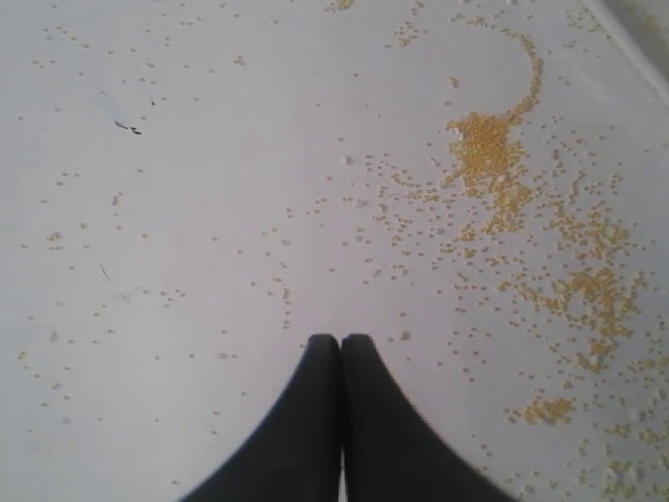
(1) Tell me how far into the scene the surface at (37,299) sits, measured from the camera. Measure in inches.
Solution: 10.1 inches
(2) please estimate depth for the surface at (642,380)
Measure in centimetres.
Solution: 24.5 centimetres
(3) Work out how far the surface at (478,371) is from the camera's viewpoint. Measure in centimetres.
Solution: 24.8 centimetres
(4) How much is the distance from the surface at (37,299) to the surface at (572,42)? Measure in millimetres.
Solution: 274 millimetres
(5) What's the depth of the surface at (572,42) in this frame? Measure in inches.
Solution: 10.4 inches
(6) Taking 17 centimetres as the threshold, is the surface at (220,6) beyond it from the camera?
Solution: Yes
